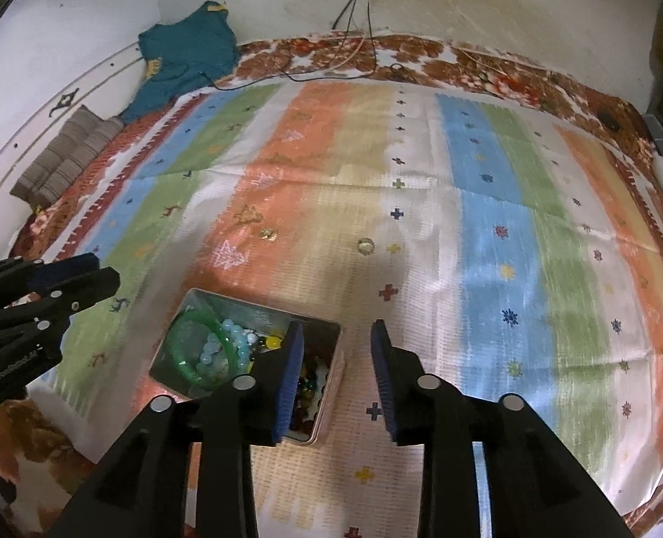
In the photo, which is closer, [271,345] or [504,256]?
[271,345]

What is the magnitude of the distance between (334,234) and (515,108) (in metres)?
0.63

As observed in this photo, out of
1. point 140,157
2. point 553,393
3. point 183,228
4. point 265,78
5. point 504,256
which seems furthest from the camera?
point 265,78

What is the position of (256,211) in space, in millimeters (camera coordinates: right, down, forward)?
(-100, -77, 359)

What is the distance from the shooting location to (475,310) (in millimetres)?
260

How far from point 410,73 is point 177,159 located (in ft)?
2.07

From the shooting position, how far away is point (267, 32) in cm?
77.6

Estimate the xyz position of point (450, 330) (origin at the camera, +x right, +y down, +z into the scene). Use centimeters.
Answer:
(11.3, 6.0, 24.8)

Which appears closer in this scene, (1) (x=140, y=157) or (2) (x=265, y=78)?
(1) (x=140, y=157)

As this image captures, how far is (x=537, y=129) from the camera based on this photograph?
0.47 meters

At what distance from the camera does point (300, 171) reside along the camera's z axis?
39.7cm

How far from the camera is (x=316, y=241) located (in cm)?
32.6

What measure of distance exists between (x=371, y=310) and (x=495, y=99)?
26.89 inches

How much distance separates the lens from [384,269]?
0.29 meters

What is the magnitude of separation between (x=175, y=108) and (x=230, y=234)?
596 mm

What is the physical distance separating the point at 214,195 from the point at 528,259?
17.23 inches

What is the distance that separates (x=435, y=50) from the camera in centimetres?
64.4

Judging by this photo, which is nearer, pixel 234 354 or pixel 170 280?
pixel 234 354

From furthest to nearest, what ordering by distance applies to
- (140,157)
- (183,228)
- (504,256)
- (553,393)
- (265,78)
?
(265,78), (140,157), (183,228), (504,256), (553,393)

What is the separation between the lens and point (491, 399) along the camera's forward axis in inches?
8.13

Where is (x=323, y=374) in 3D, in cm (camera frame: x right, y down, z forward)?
(-0.7, 9.3, 23.7)

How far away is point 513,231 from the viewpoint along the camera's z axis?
30.9 cm

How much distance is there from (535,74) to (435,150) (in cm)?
68.7
